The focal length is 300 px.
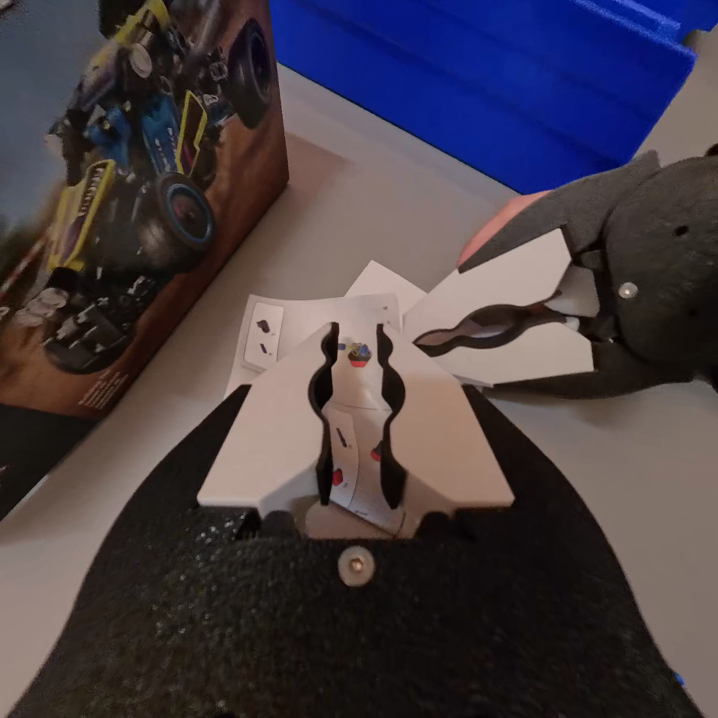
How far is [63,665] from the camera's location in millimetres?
43

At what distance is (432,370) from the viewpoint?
0.338 ft

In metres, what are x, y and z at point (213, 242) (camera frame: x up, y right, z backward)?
(0.065, -0.081, -0.168)

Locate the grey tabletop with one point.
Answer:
[582,485]

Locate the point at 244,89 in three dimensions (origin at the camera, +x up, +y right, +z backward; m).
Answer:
(0.124, -0.053, -0.139)

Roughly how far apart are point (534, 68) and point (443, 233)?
9.7 cm

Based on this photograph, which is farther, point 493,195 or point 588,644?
point 493,195

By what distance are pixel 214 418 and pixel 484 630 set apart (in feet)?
0.24

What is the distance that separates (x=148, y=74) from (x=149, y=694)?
0.16m

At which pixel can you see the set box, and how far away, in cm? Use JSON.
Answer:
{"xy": [155, 194], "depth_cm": 12.2}

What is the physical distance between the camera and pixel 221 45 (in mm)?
119

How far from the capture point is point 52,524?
0.456 ft

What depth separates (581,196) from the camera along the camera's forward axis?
112mm

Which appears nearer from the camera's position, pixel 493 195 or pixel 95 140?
pixel 95 140

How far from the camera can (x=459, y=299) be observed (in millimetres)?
138

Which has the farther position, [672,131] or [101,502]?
[672,131]

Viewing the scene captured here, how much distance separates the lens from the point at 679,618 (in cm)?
15.7

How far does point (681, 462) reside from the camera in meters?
0.18

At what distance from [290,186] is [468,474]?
22.5cm
